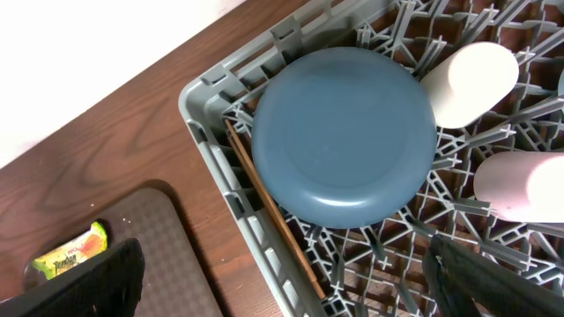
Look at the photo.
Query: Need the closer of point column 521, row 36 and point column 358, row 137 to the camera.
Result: point column 358, row 137
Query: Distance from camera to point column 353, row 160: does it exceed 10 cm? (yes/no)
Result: yes
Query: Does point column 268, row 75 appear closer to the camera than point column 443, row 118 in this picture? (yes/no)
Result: no
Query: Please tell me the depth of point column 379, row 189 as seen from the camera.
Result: 26.6 cm
